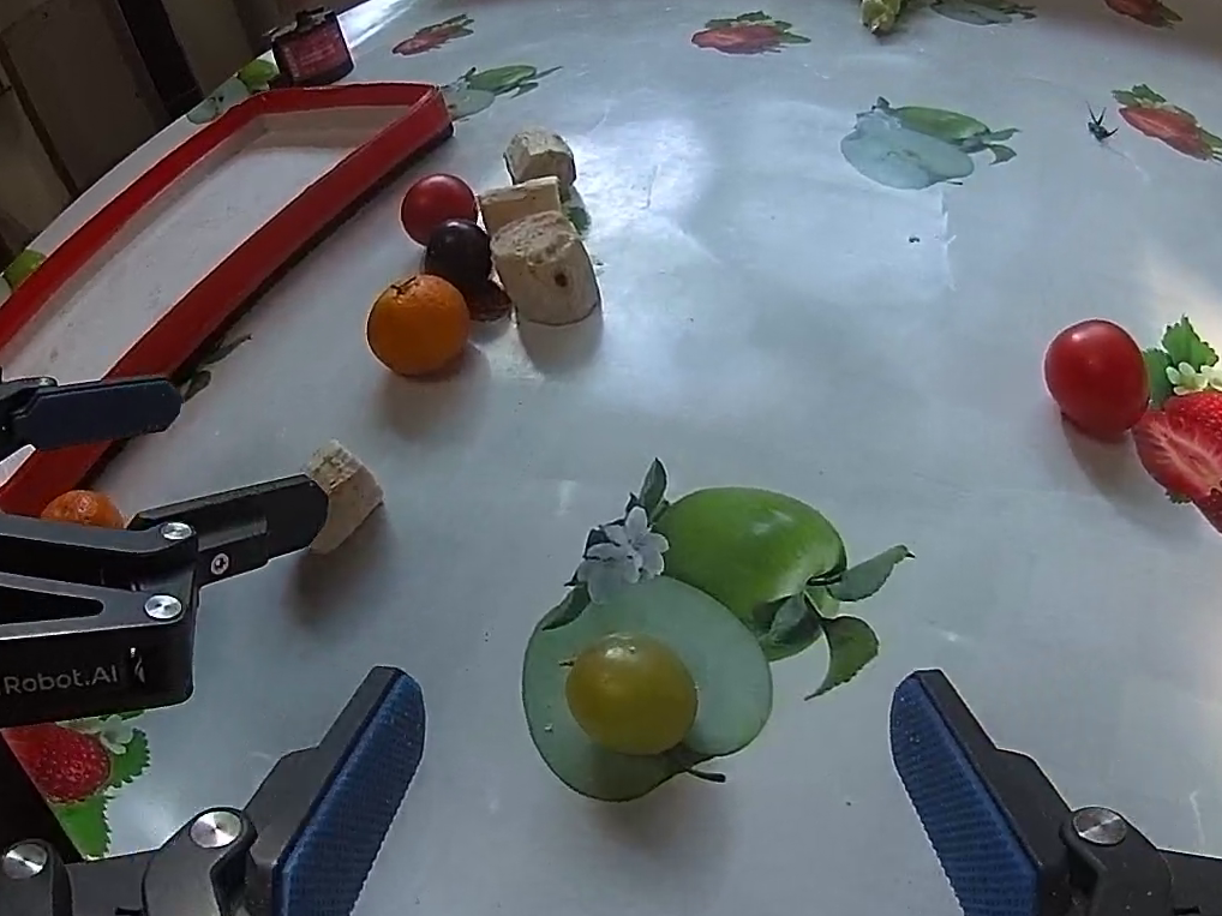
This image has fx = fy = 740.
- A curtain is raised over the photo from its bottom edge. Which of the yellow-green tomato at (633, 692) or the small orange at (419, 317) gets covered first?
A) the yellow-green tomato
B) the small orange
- A) the yellow-green tomato
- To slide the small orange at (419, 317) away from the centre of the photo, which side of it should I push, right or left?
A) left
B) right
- B) right
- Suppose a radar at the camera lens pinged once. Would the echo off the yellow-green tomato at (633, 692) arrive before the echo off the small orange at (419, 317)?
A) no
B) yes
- B) yes
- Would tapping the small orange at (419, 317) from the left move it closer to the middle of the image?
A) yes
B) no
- A) yes
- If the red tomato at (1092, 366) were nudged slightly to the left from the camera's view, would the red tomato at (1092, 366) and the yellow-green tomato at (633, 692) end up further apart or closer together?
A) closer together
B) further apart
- A) closer together
